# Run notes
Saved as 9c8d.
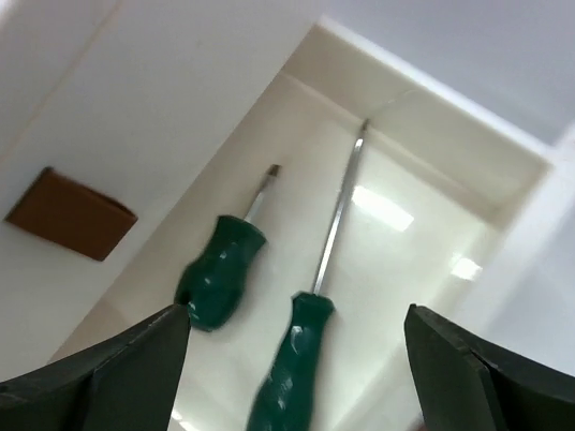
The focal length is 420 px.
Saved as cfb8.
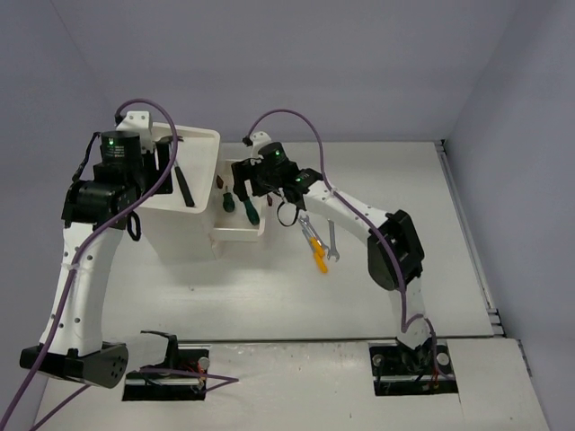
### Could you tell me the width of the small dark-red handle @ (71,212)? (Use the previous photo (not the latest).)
2.2cm

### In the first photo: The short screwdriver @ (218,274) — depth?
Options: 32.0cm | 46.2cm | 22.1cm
22.1cm

